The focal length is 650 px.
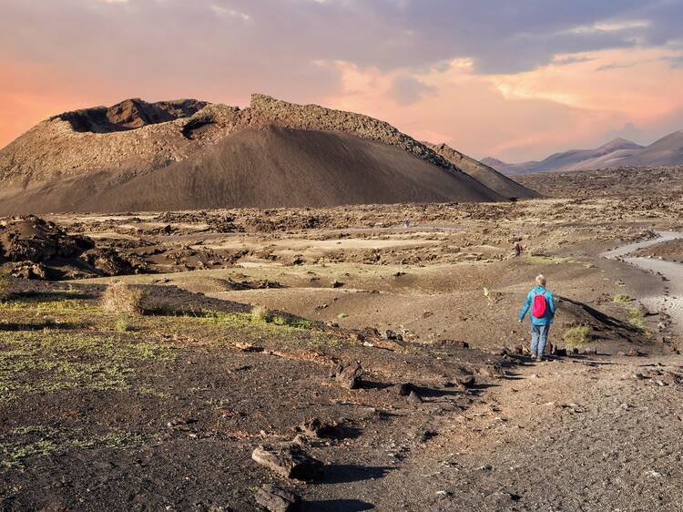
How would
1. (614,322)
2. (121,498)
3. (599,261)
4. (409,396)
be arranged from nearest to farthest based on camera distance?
1. (121,498)
2. (409,396)
3. (614,322)
4. (599,261)

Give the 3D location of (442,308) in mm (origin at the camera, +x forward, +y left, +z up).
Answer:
(19391, -3004, -1563)

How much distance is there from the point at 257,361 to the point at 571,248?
3407 cm

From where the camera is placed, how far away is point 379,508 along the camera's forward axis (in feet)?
17.9

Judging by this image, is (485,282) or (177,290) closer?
(177,290)

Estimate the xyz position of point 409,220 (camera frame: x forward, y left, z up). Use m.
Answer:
(65.50, -6.84, 3.63)

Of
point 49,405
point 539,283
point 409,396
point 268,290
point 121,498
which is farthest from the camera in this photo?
point 268,290

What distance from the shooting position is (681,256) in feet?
115

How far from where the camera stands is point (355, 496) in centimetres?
570

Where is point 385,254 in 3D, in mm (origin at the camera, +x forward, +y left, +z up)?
(42188, -2868, 89)

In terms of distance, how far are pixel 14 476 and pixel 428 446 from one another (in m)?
4.12

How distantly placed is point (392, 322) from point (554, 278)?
11.0 metres

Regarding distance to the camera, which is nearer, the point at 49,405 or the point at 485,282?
the point at 49,405

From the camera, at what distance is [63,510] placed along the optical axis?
4824 mm

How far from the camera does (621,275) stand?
26.9 meters

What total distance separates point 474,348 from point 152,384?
8709mm

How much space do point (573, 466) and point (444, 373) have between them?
4.26m

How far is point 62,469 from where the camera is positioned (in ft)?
18.1

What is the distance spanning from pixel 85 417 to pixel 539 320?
28.5 ft

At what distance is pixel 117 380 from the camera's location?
331 inches

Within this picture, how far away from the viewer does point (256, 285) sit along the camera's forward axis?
90.2 feet

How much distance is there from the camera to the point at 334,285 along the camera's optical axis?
28.4 meters
